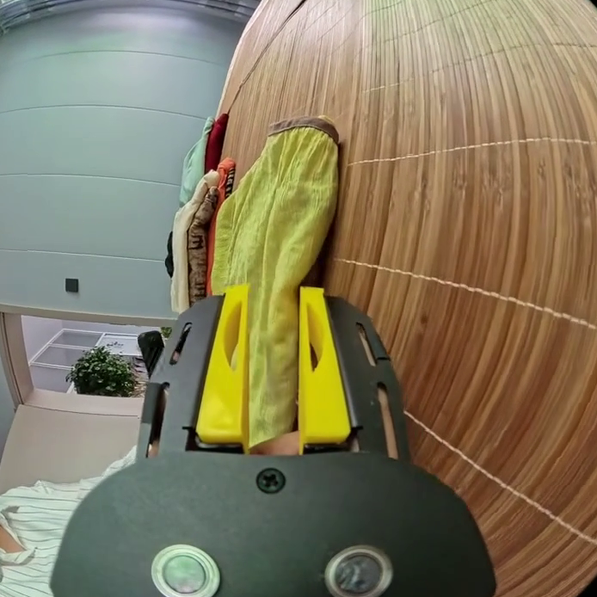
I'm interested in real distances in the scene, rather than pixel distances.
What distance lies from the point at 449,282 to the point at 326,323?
0.064 meters

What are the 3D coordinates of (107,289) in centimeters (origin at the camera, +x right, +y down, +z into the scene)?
(-138.4, -6.8, 139.7)

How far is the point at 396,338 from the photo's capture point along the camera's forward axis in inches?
5.03

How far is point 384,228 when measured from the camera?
140 mm

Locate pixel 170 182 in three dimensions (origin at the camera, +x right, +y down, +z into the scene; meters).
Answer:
(-0.903, -0.837, 1.453)

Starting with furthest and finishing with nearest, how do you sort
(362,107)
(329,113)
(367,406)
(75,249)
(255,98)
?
(75,249) → (255,98) → (329,113) → (362,107) → (367,406)

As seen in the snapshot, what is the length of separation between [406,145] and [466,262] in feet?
0.265

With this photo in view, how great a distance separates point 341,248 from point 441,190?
3.27 inches

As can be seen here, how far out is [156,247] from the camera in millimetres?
1523

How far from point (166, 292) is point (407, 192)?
6.030 feet

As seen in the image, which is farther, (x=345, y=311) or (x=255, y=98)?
(x=255, y=98)

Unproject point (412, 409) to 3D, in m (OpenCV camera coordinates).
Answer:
(0.062, 0.059, 0.113)

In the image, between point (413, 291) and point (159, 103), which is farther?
point (159, 103)

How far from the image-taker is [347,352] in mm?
83

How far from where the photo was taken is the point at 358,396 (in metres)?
0.070

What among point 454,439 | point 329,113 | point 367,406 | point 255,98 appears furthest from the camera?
point 255,98

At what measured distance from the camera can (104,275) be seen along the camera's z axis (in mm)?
1370

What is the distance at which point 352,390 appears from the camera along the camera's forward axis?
0.072 metres

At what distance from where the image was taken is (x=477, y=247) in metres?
0.090

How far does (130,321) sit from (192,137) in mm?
1452

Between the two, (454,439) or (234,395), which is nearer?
(234,395)

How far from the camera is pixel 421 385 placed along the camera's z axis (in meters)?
0.111

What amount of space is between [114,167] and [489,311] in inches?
78.48
